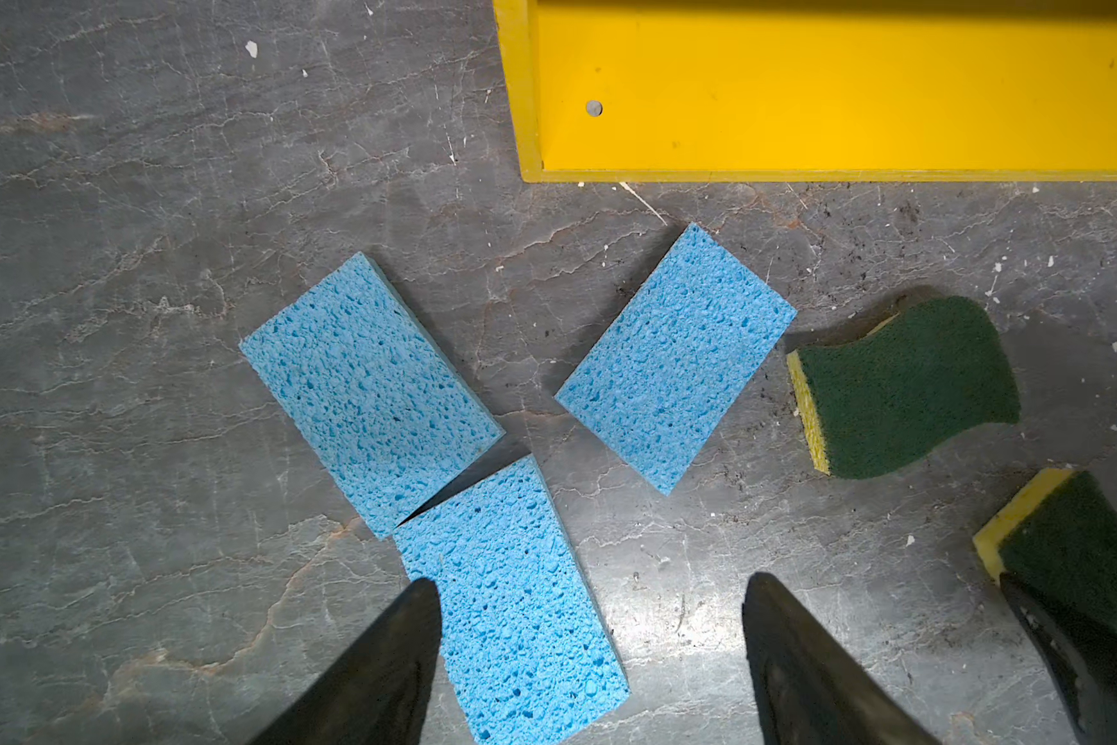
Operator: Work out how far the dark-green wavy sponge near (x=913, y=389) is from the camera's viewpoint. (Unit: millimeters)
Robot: It's roughly 229 millimeters from the lens.
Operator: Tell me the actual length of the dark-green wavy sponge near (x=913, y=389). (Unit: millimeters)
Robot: It comes to about 115 millimeters.
